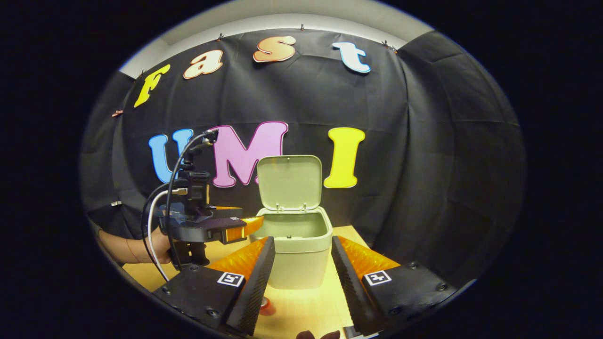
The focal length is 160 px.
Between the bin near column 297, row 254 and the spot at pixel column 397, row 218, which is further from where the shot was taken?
spot at pixel column 397, row 218

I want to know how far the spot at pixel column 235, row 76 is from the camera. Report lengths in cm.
48.4

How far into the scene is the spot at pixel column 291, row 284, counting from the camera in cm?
31.4

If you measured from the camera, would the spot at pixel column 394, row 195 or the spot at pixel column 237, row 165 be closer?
spot at pixel column 237, row 165

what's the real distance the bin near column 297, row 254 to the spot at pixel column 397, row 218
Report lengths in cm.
63.1

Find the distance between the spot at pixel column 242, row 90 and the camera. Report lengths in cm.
50.7

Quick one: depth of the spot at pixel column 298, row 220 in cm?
49.5

